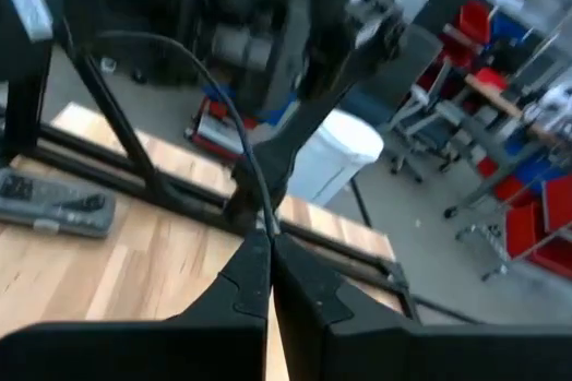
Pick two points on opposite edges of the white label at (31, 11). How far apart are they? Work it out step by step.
Actual size: about 1.1 cm
Edges: (19, 17), (46, 5)
Apparent size = sqrt((46 - 19)^2 + (17 - 5)^2) = 30 px
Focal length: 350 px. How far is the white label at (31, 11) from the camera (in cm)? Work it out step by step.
Distance = focal length * actual size / apparent size = 350 * 1.1 / 30 = 12.8 cm
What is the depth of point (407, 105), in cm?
303.5
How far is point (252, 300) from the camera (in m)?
0.064
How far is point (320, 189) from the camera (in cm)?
188.2
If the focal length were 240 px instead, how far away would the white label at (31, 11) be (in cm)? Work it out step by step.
Distance = focal length * actual size / apparent size = 240 * 1.1 / 30 = 8.8 cm
